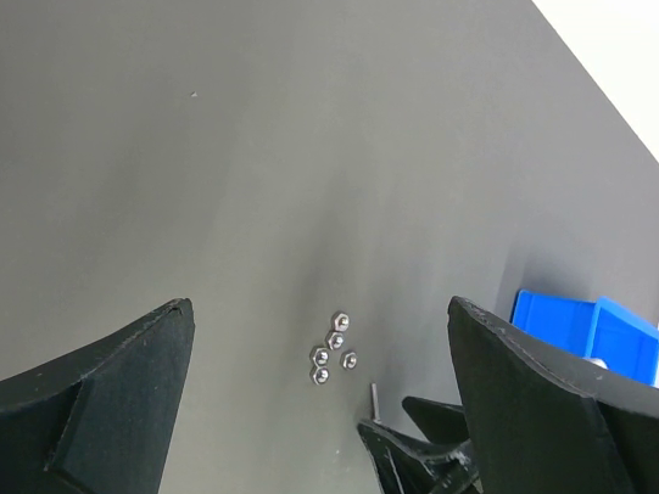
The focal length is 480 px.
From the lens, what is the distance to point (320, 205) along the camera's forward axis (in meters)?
0.348

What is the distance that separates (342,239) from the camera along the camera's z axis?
0.364 meters

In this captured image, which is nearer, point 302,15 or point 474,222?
point 302,15

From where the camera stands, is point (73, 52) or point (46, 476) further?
point (73, 52)

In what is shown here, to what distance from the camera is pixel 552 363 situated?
0.301 ft

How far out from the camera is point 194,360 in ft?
0.968

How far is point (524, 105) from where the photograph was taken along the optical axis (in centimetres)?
50.4

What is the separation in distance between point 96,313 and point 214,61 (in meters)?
0.164

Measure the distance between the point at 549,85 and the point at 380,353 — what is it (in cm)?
36.2

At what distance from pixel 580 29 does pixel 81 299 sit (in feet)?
1.830

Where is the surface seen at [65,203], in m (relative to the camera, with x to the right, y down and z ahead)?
(-0.138, -0.023, 0.244)

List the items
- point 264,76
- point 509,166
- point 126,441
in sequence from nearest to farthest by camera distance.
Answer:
1. point 126,441
2. point 264,76
3. point 509,166

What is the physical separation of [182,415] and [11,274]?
129 millimetres

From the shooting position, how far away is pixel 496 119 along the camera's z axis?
475mm

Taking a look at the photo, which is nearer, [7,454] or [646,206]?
[7,454]

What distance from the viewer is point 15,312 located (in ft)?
0.764

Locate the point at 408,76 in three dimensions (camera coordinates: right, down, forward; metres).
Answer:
(0.065, -0.141, 0.394)

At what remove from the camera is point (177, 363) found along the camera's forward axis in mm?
130

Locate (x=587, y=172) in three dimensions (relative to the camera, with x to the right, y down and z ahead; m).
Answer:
(0.326, -0.095, 0.606)

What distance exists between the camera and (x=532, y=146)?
519mm

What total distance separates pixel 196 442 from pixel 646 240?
0.738 m

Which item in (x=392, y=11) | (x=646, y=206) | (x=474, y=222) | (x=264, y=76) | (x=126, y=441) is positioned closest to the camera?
(x=126, y=441)

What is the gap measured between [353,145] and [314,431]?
22.0cm
